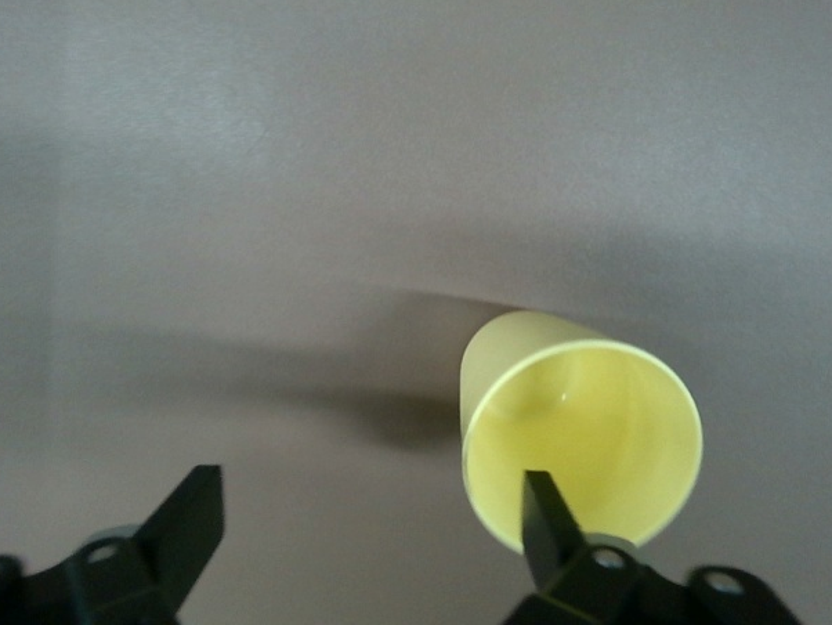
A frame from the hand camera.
Prompt: Where do I need to move, side to side and up and down, to be pointing at the yellow cup at (563,400) in centimeters? Answer in a sentence.
Response: Lining the jaws up with the yellow cup at (563,400) requires a translation of 8.0 centimeters to the right and 1.0 centimeters up.

